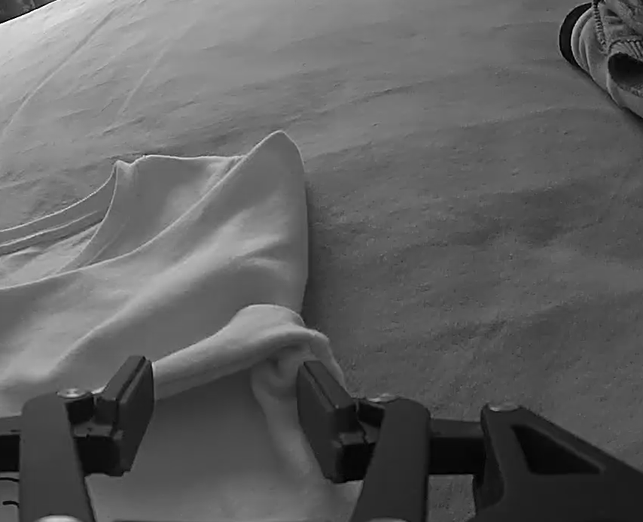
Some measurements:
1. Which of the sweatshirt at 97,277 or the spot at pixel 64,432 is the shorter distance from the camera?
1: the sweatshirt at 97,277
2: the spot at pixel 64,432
2
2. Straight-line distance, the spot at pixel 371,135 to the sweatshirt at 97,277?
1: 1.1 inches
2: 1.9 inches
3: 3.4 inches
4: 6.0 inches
4
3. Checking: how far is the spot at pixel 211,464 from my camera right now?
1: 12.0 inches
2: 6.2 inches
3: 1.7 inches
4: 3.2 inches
2
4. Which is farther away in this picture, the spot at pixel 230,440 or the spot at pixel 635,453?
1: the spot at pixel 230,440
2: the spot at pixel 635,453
1
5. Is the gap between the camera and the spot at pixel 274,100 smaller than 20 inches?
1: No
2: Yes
2
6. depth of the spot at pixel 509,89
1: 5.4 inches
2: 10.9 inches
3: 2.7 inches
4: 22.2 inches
2
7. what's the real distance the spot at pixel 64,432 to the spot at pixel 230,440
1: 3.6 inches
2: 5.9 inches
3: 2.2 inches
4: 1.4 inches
1
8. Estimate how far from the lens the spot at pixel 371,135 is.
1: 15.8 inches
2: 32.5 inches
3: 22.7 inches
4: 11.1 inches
4
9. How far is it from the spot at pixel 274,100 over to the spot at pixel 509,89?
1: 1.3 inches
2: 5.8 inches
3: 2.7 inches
2
